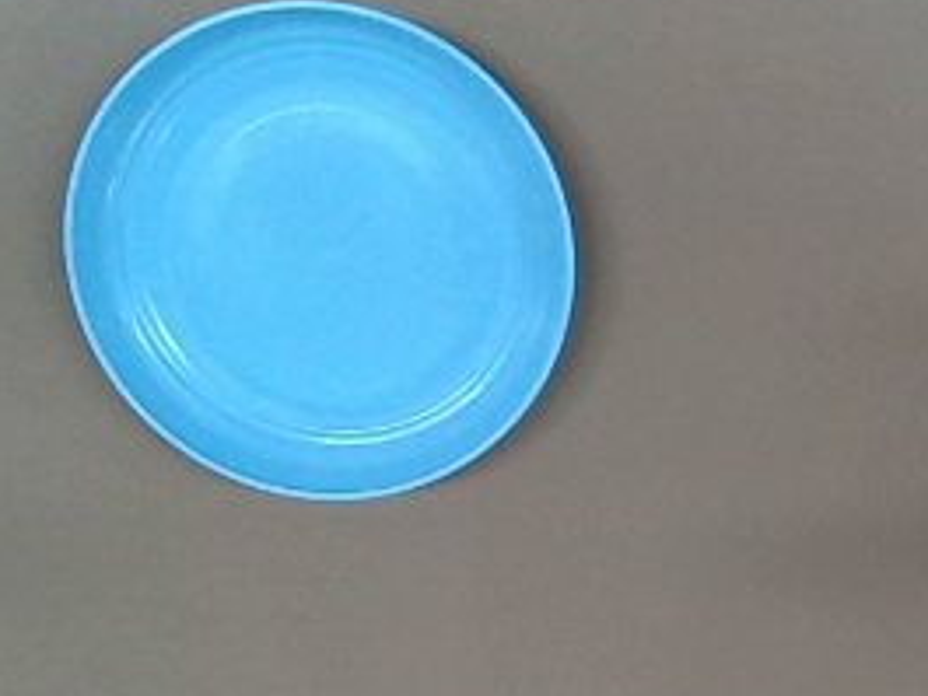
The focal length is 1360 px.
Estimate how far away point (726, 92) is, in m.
0.542
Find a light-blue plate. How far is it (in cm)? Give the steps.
Pixel: (316, 215)
Endpoints: (136, 66), (503, 432)
Size in the image = sqrt((503 - 136)^2 + (432 - 66)^2) = 518 px
Actual size: about 19.8 cm
Distance from the camera = focal length * actual size / size in the image = 1360 * 19.8 / 518 = 52.0 cm
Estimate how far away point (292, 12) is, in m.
0.510
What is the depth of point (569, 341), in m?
0.570
